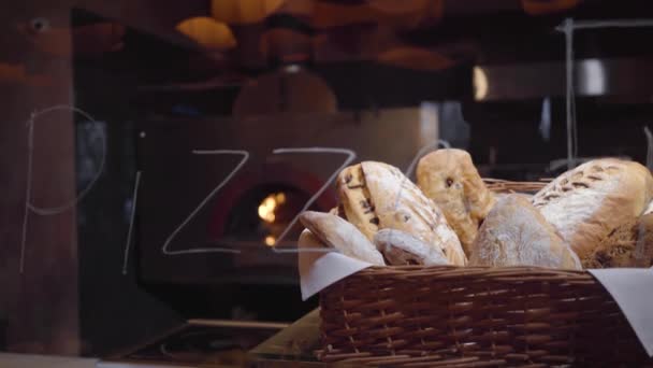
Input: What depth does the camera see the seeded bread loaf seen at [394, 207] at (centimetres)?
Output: 139.8 cm
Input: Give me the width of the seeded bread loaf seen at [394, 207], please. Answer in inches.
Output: 4.2 in
